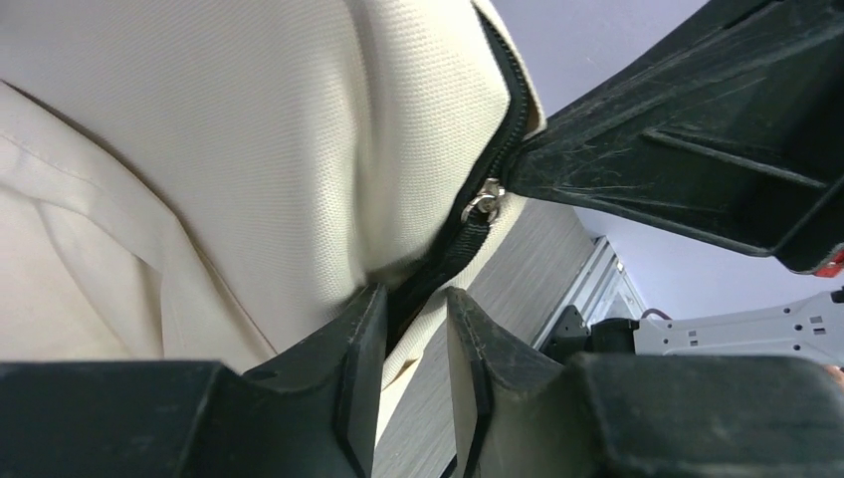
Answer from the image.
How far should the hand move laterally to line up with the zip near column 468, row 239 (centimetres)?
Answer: Right 1.7 cm.
